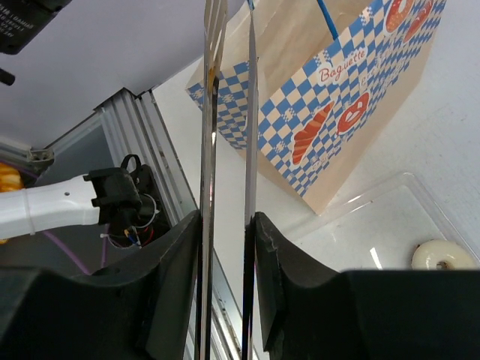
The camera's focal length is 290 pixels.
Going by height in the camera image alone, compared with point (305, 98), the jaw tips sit lower.
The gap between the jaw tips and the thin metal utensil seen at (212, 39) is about 8.8 cm.
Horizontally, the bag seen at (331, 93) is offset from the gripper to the right.
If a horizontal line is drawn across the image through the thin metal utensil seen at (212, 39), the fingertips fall below it.
